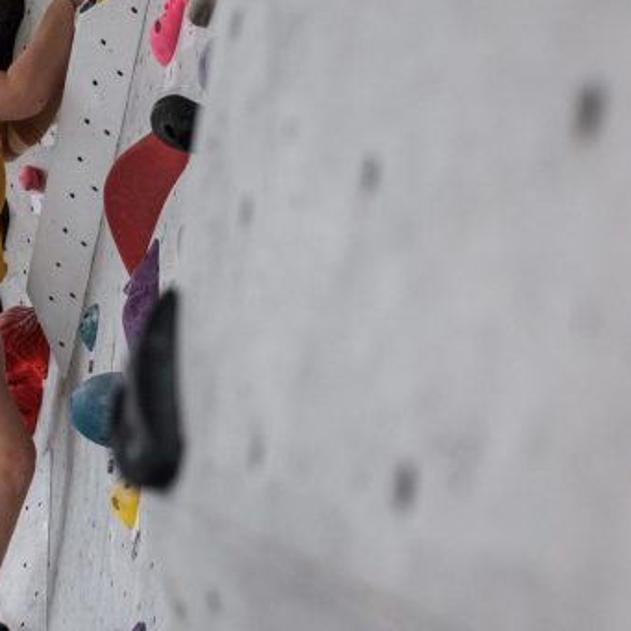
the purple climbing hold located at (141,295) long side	0.21 m.
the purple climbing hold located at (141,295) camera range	3.95 m.
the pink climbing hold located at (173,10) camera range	4.06 m.
